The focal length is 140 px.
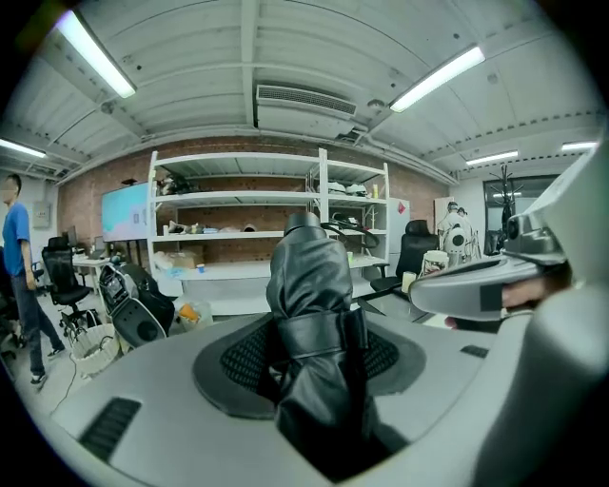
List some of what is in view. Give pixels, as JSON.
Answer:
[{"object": "umbrella", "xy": [309, 315]}]

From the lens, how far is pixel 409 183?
2774 mm

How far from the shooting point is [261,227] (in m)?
2.005

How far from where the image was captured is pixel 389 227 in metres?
1.842

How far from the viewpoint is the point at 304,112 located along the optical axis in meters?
1.449

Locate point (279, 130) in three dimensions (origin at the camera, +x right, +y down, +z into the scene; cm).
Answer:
(-40.7, -164.9, 180.1)

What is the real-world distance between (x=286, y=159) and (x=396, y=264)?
2.094 metres

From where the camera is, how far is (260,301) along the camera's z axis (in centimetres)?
174.8

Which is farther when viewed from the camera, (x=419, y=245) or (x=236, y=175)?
(x=236, y=175)

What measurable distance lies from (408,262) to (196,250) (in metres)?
2.586

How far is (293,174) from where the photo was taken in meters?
2.003

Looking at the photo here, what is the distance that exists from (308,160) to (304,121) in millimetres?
757

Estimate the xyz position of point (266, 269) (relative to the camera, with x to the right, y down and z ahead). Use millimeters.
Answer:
(-460, 322, 1611)

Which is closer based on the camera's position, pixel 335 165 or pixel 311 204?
pixel 335 165

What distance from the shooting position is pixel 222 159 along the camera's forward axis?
1291 mm

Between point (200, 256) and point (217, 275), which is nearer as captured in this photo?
point (217, 275)

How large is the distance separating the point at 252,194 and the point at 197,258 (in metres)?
1.046

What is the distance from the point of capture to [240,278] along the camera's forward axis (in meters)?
1.394
